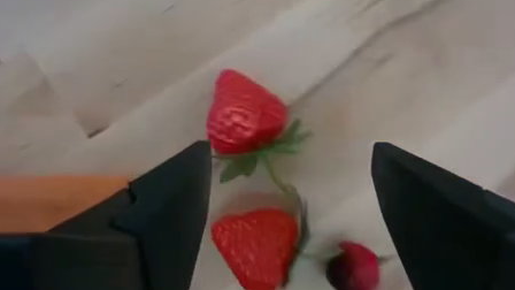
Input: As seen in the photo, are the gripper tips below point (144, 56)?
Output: yes
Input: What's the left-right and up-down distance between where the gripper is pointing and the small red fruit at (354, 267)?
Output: 3.0cm right, 6.9cm down
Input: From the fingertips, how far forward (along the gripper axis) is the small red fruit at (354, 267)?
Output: 2.7cm
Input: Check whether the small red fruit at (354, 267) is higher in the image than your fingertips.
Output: no
